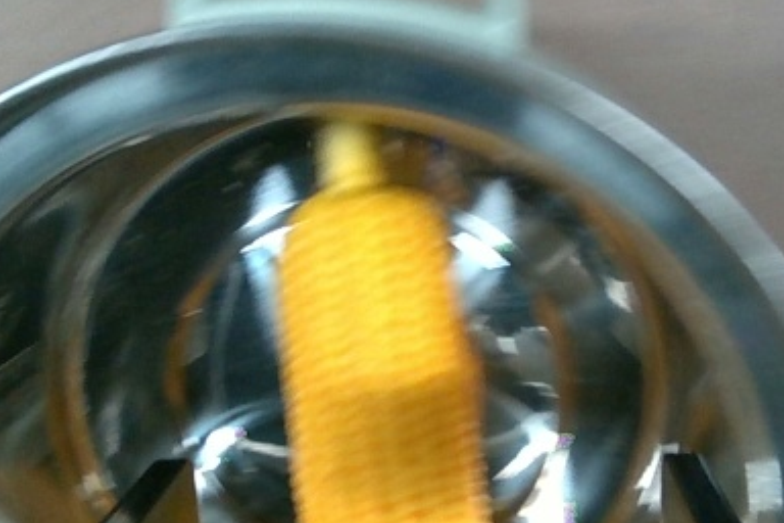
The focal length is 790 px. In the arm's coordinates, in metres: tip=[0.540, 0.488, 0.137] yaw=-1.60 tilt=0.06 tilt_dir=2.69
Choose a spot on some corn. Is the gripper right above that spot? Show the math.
Corn: pixel (382, 370)
Spot straight below the gripper: (439, 420)
Offset right in the image ≈ -0.012 m
Offset up in the image ≈ 0.014 m
Image right, in the arm's axes = (cos(yaw), sin(yaw)) = (cos(-1.60), sin(-1.60)) = (-0.029, -1.000)
Image up, in the arm's axes = (-sin(yaw), cos(yaw)) = (1.000, -0.029)
Move = offset right · image right + offset up · image up = -0.012 · (-0.029, -1.000) + 0.014 · (1.000, -0.029) = (0.014, 0.012) m
New position = tip + move = (0.540, 0.488) + (0.014, 0.012) = (0.554, 0.500) m
Distance to move = √(0.014² + 0.012²) = 0.018 m
Lined up (within 0.02 m)? 0.018 < 0.02, so yes
